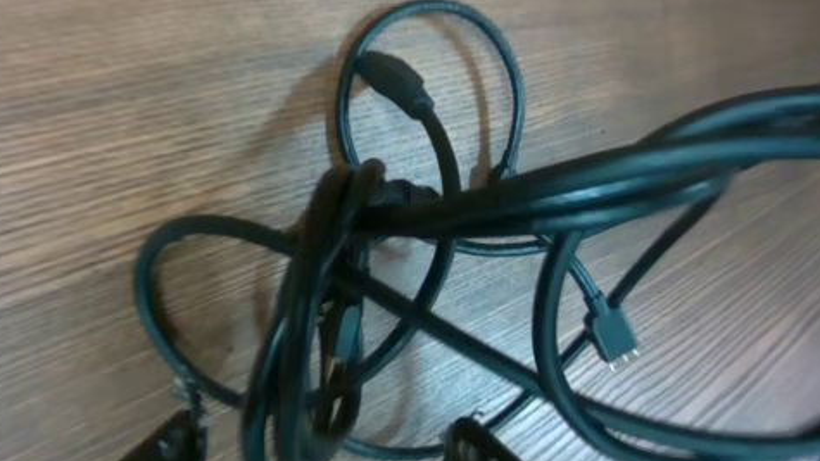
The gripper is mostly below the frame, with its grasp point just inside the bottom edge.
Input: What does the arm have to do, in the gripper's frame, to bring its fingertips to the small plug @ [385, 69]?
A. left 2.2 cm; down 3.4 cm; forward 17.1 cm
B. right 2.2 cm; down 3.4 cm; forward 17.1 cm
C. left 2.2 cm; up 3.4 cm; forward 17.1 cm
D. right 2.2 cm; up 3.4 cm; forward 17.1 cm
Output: D.
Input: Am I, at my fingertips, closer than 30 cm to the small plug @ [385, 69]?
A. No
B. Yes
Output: B.
